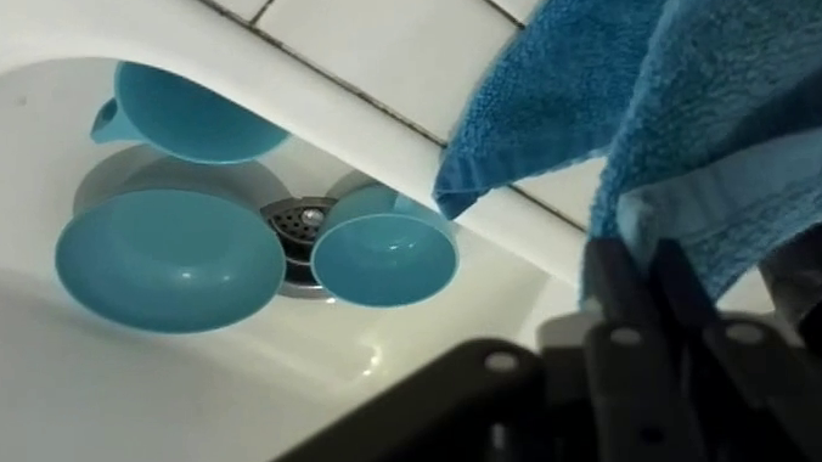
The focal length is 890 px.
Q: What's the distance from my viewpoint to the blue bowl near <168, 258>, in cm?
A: 60.5
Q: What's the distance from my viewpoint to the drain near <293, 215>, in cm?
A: 59.9
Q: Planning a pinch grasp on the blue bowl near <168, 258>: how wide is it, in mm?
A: 145
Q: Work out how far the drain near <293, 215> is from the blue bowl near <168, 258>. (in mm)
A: 91
